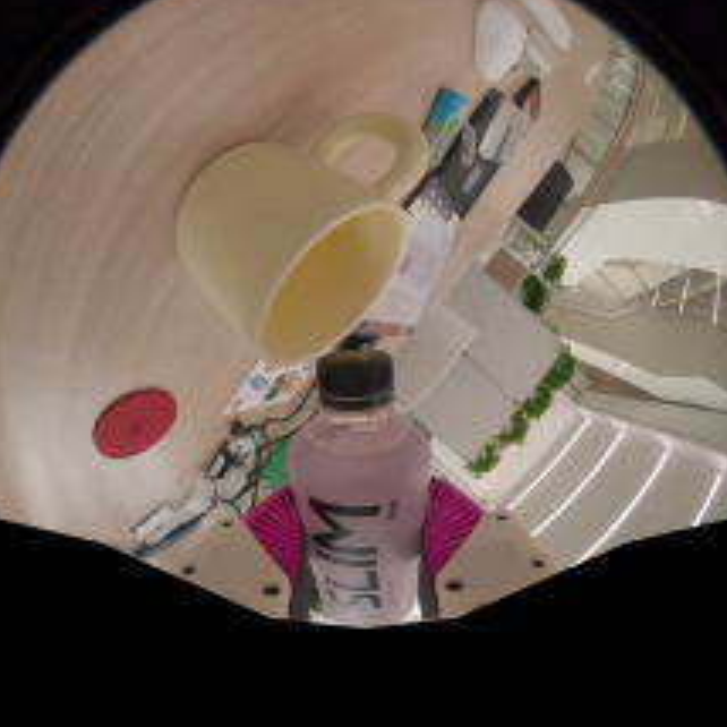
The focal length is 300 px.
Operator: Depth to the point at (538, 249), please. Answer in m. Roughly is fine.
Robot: The depth is 2.76m.
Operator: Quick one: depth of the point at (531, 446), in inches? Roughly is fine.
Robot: Approximately 268in.
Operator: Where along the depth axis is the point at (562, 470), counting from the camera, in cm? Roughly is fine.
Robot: Roughly 617cm.
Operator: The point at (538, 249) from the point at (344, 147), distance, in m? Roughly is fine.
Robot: Roughly 3.50m.
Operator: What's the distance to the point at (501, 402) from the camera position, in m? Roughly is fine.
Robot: It's about 2.65m away.
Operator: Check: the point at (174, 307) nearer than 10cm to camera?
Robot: no
